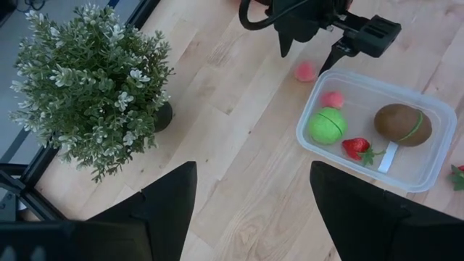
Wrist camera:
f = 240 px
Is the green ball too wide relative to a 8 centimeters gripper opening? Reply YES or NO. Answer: NO
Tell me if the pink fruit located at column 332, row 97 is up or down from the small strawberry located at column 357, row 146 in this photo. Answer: up
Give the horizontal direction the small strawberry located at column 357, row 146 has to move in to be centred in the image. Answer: left
